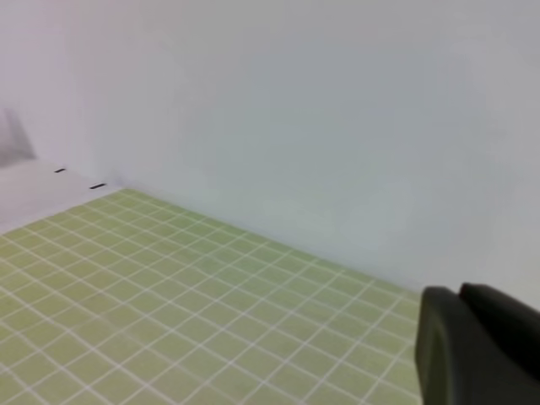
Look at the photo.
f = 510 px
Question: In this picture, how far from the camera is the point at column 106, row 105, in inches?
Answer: 39.3

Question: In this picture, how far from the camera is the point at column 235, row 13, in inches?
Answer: 28.6

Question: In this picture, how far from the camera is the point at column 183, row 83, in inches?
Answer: 33.2

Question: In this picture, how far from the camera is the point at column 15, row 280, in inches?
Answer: 28.6

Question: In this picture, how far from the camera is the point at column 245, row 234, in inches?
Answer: 33.7

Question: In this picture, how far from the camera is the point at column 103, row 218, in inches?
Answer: 36.1

